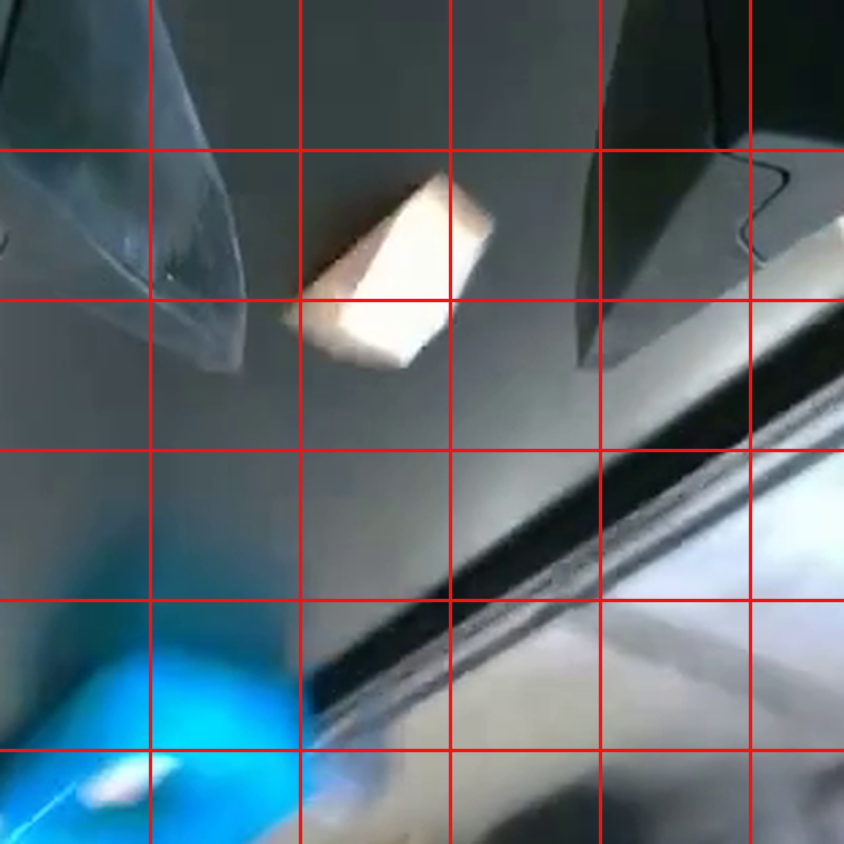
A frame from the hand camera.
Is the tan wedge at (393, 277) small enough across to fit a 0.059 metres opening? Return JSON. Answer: {"value": true}
